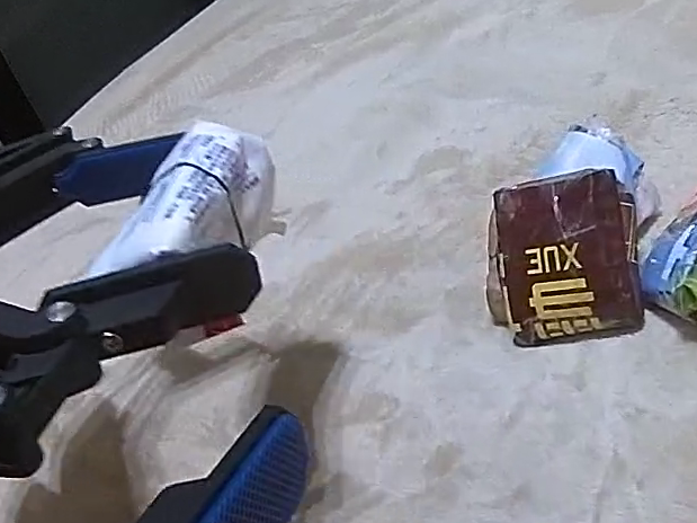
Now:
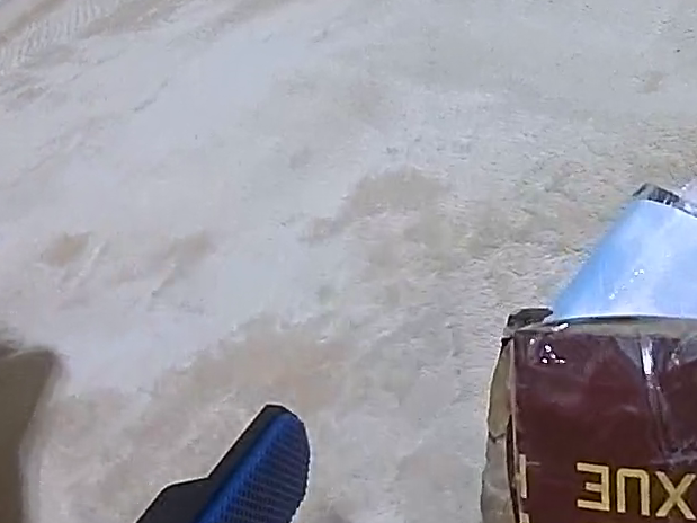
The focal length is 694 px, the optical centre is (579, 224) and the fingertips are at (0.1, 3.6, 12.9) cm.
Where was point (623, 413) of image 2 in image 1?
[544, 218]
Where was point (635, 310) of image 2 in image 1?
[552, 176]
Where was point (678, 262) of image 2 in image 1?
[581, 157]
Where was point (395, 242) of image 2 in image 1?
[442, 184]
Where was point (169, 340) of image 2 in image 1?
[308, 253]
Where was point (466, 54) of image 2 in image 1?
[482, 77]
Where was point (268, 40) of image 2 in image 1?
[351, 84]
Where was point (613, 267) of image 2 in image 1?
[549, 167]
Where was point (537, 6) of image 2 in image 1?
[527, 41]
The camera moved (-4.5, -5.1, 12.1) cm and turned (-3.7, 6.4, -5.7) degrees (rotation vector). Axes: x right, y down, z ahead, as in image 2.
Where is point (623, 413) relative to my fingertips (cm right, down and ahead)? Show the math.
Same point in image 1: (544, 218)
Lens distortion: small
Without the rotation = (544, 218) rotated by (3.7, -6.4, 5.7) degrees = (468, 165)
Shift in y = 165 - 413 = -248 px
Pixels from centre = 165 - 224 = -59 px
Depth = (focal length * move down - pixels from centre * move ahead) / shift = (694 * (-5.1) - (-59) * 12.1) / (-248) = (-3539.4 - (-713.9)) / (-248) = -2825.5 / (-248) = 11.4 cm
Right of the camera = (x - centre x) * depth / focal length = (623 - 579) * 11.4 / 694 = 0.7 cm
Down from the camera = (y - centre y) * depth / focal length = (413 - 224) * 11.4 / 694 = 3.1 cm
Offset = (right, down, depth) - fingertips = (0.7, 3.1, 11.4) - (0.1, 3.6, 12.9) = (0.6, -0.5, -1.5) cm
Between the fingers? yes
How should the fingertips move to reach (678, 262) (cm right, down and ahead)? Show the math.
Same point in image 1: (581, 157)
Lens distortion: small
Without the rotation = (581, 157) rotated by (3.7, -6.4, 5.7) degrees = (512, 108)
Shift in x = 512 - 678 = -166 px
Pixels from centre = 512 - 579 = -67 px
Depth = (focal length * move right - pixels from centre * move ahead) / shift = (694 * (-4.5) - (-67) * 12.1) / (-166) = (-3123 - (-810.7)) / (-166) = -2312.3 / (-166) = 13.9 cm
Right of the camera = (x - centre x) * depth / focal length = (678 - 579) * 13.9 / 694 = 2.0 cm
Down from the camera = (y - centre y) * depth / focal length = (262 - 224) * 13.9 / 694 = 0.8 cm
Offset = (right, down, depth) - fingertips = (2.0, 0.8, 13.9) - (0.1, 3.6, 12.9) = (1.9, -2.8, 1.0) cm
Between the fingers? no
